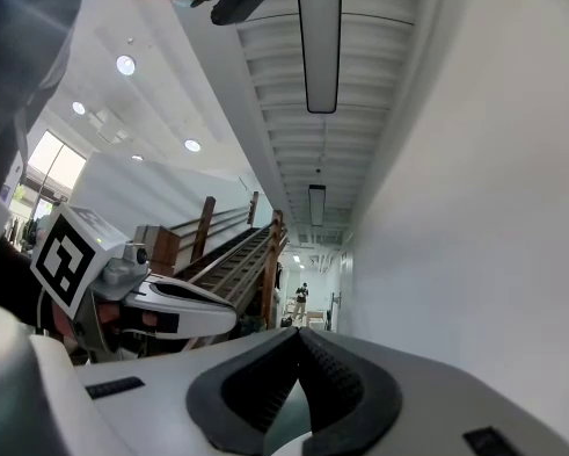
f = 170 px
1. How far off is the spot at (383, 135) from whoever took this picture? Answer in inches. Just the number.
55.2
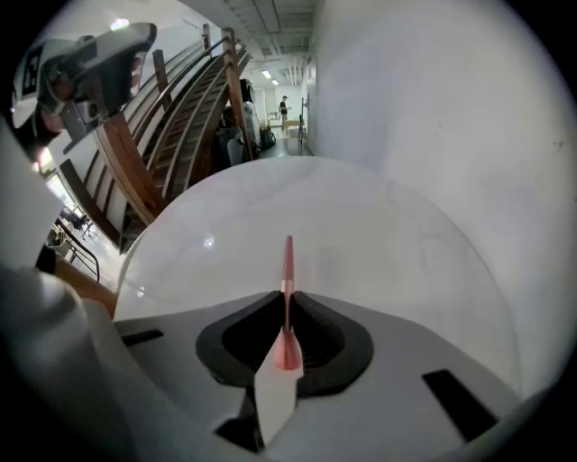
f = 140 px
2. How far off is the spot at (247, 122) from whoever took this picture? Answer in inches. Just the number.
83.2
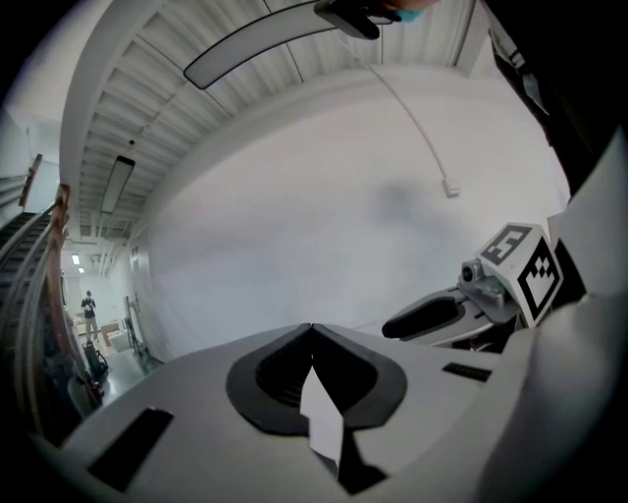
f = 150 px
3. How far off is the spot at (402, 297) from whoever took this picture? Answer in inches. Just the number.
25.1
